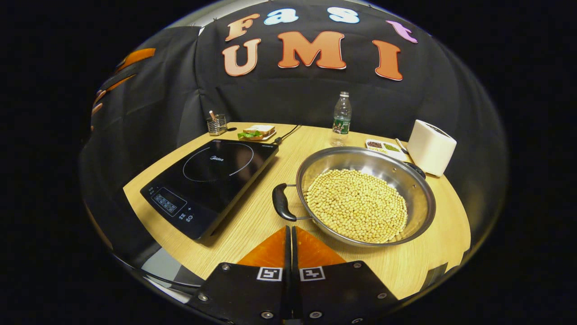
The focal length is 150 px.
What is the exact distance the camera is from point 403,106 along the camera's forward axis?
534 millimetres

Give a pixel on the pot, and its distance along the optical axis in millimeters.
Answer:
(365, 195), 263 millimeters

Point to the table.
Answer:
(252, 226)

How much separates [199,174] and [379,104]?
0.85 m

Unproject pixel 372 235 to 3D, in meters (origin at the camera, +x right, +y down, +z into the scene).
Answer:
(0.134, 0.128, 0.180)

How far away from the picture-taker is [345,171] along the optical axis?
12.84 inches

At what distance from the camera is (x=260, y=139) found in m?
0.54

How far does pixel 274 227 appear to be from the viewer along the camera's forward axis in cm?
22.7

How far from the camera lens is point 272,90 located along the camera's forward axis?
0.70 m

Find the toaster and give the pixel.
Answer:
[432, 146]

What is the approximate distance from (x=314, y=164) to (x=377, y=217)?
175mm

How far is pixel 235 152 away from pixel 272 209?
0.20 meters

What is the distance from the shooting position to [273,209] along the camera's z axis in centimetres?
26.4

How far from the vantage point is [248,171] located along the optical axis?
292mm

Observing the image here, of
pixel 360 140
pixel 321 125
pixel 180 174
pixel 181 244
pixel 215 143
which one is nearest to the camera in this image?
pixel 181 244

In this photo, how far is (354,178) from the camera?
1.005 feet

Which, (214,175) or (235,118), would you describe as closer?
(214,175)

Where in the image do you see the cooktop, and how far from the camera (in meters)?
(211,175), 0.275 meters

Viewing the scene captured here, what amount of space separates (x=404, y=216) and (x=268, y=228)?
25.6 centimetres

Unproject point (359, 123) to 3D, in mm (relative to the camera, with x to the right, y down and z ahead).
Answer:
(384, -266, 700)

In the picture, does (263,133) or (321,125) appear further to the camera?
(321,125)
